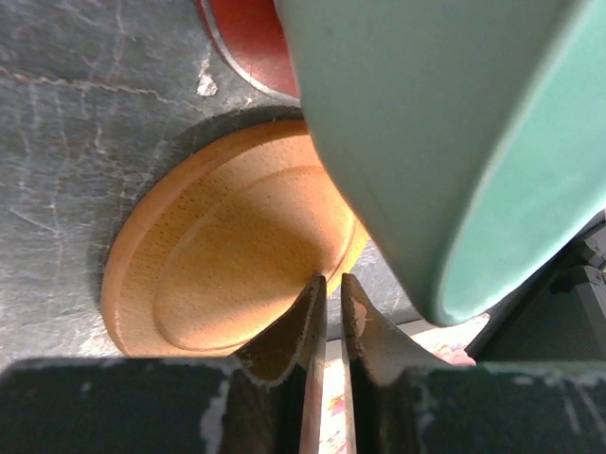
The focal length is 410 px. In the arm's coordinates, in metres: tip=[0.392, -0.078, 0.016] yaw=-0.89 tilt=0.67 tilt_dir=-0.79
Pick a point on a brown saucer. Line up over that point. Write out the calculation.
Brown saucer: at (244, 224)
Going straight down, the gripper lands at: (317, 265)
Gap right in the picture ≈ -0.026 m
Gap up in the picture ≈ 0.046 m
Picture right, in the arm's axes = (cos(yaw), sin(yaw)) = (cos(-0.89), sin(-0.89)) = (0.629, -0.777)
Picture up, in the arm's axes = (-sin(yaw), cos(yaw)) = (0.777, 0.629)
Move = gap right × picture right + gap up × picture up = -0.026 × (0.629, -0.777) + 0.046 × (0.777, 0.629) = (0.019, 0.049) m
Goal = tip + move = (0.392, -0.078) + (0.019, 0.049) = (0.411, -0.029) m
Distance to move = √(0.019² + 0.049²) = 0.053 m
Lined up already (within 0.02 m)? 0.053 ≥ 0.02, so no
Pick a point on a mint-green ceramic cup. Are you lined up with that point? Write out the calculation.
Mint-green ceramic cup: at (458, 191)
Going straight down, the gripper lands at: (317, 265)
Gap right in the picture ≈ -0.023 m (measured in the arm's xy plane; from this camera angle, the point appears right of the landing spot)
Gap up in the picture ≈ 0.094 m
Picture right, in the arm's axes = (cos(yaw), sin(yaw)) = (cos(-0.89), sin(-0.89)) = (0.629, -0.777)
Picture up, in the arm's axes = (-sin(yaw), cos(yaw)) = (0.777, 0.629)
Move = gap right × picture right + gap up × picture up = -0.023 × (0.629, -0.777) + 0.094 × (0.777, 0.629) = (0.059, 0.077) m
Goal = tip + move = (0.392, -0.078) + (0.059, 0.077) = (0.451, -0.001) m
Distance to move = √(0.059² + 0.077²) = 0.097 m
Lined up (within 0.02 m)? 0.097 ≥ 0.02, so no
